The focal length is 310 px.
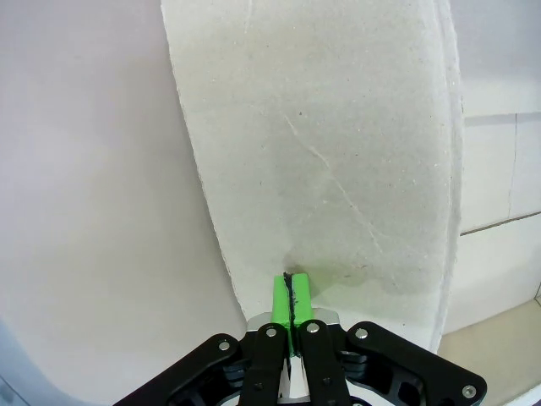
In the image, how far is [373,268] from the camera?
0.137 m

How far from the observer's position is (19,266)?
0.241m

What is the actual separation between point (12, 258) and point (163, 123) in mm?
236

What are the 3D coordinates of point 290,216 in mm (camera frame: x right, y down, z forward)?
(10, 4, 141)

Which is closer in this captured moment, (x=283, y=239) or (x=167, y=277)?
(x=283, y=239)

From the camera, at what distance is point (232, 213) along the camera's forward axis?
0.152m

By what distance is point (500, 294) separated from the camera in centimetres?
24.7

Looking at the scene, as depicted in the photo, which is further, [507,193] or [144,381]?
[144,381]

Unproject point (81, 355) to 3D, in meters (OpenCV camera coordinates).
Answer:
(-0.230, 0.181, 0.293)

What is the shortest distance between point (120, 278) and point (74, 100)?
5.96 inches

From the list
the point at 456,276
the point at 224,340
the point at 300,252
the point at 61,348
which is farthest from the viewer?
the point at 61,348

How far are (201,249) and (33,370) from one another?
414mm

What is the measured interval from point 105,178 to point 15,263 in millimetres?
173

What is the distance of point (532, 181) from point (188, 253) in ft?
0.985

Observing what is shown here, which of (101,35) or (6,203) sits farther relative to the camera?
(6,203)

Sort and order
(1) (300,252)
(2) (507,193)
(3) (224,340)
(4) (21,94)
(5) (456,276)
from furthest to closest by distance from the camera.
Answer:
1. (5) (456,276)
2. (2) (507,193)
3. (4) (21,94)
4. (1) (300,252)
5. (3) (224,340)

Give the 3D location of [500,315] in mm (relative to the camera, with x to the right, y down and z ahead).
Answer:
(260, 121, 257)

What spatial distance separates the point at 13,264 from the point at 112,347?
0.470 ft

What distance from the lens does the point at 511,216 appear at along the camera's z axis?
21.1 centimetres

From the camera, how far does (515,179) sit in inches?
7.75

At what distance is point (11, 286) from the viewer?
255 millimetres

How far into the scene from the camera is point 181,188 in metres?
0.205

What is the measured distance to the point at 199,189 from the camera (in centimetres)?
20.6
